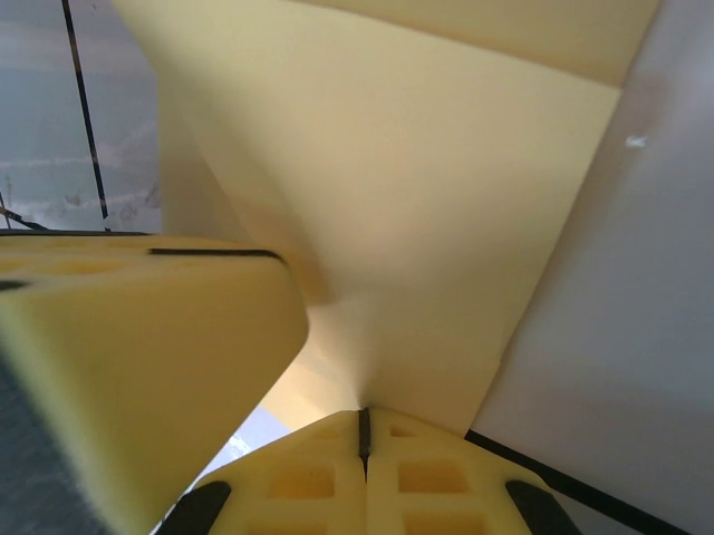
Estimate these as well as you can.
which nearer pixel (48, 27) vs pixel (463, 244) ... pixel (463, 244)
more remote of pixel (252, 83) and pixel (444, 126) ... pixel (252, 83)
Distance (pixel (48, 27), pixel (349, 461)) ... 14.7 centimeters
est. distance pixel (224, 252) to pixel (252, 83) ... 3.4 centimeters
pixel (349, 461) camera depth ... 6.9 centimeters
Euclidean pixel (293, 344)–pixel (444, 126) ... 4.3 centimeters
